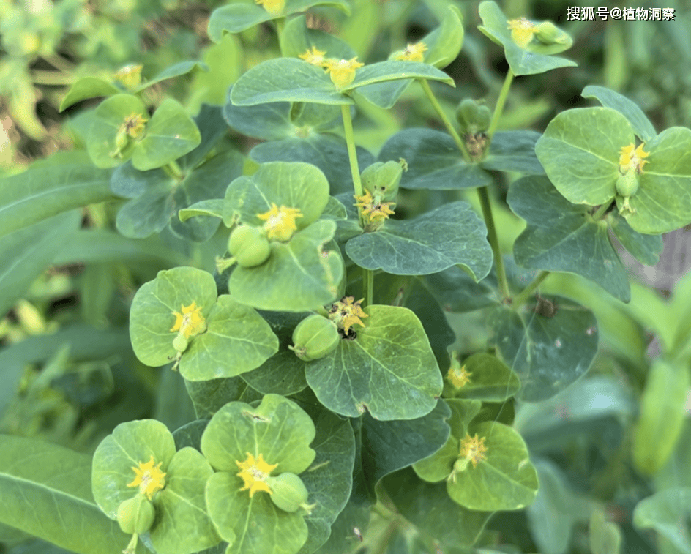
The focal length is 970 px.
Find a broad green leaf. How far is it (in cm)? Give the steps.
Location: (426, 243)
Edges: (345, 250), (486, 238)
Size in pixels = √((486 − 345)² + (250 − 238)²) = 142 px
Real size ≈ 1.5 cm
Depth = focal length × real size / size in pixels = 970 × 1.5 / 142 = 10.2 cm
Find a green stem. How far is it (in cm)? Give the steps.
Location: (493, 241)
Edges: (482, 186), (506, 298)
Size in pixels = √((506 − 482)² + (298 − 186)²) = 115 px
Real size ≈ 1.5 cm
Depth = focal length × real size / size in pixels = 970 × 1.5 / 115 = 12.7 cm
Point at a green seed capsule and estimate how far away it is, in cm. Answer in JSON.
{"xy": [315, 338], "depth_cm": 10.0}
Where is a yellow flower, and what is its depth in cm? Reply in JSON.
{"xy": [279, 222], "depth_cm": 9.6}
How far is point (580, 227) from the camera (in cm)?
11.7
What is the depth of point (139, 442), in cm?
10.3
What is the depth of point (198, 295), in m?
0.104
